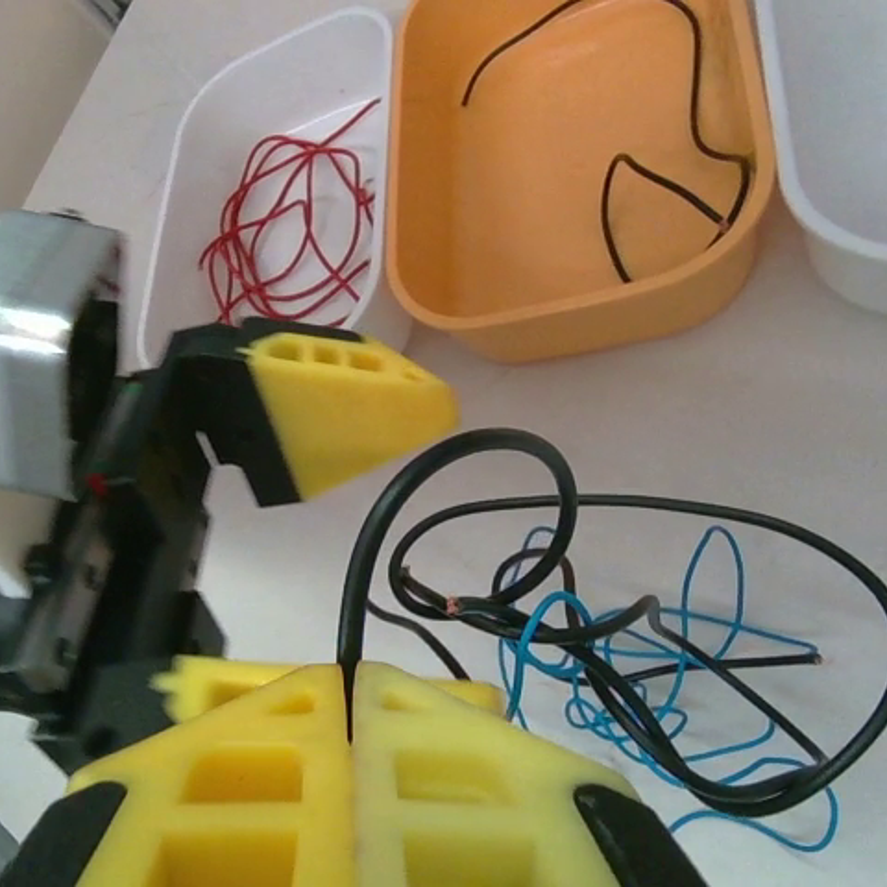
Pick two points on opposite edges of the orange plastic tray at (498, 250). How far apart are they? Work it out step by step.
True size ~ 17.2 cm
Edges: (390, 181), (773, 181)
Apparent size = 773 - 390 = 383 px
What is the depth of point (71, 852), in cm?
5.5
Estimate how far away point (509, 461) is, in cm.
35.3
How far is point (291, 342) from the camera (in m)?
0.220
